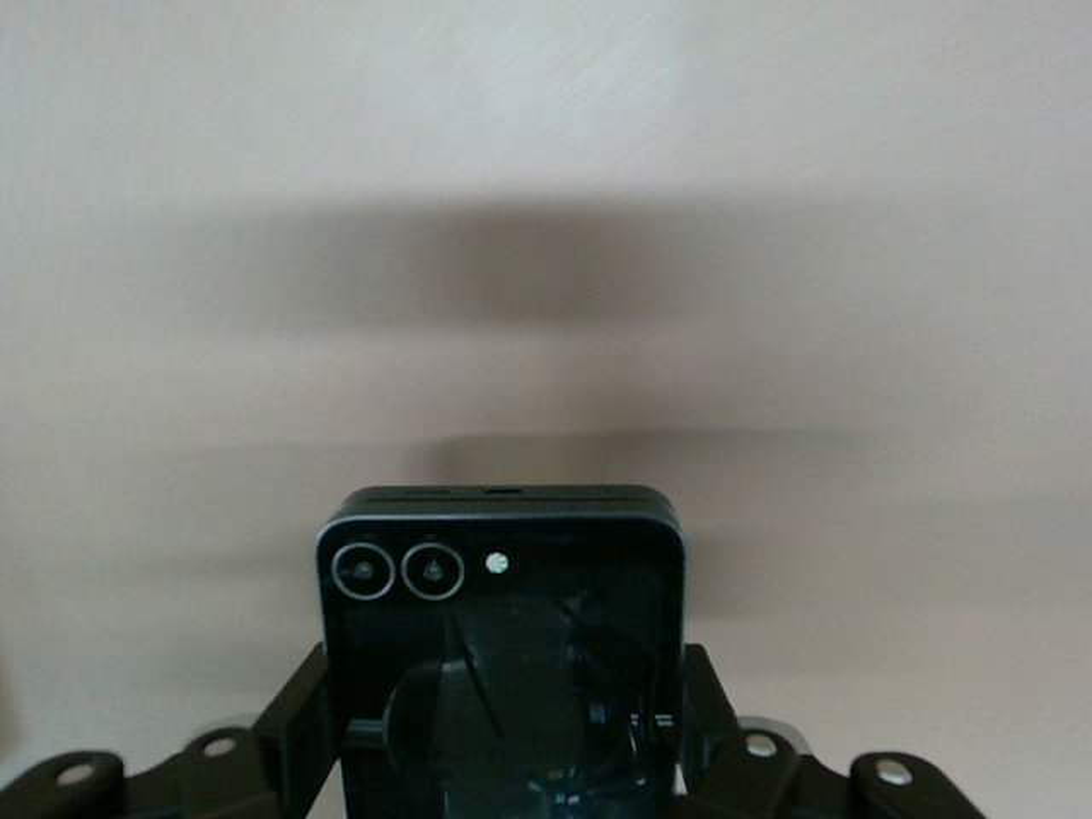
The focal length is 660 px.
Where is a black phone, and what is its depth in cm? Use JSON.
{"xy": [502, 621], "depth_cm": 13.4}
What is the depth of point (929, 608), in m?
0.204
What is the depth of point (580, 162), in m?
0.155
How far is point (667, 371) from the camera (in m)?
0.175
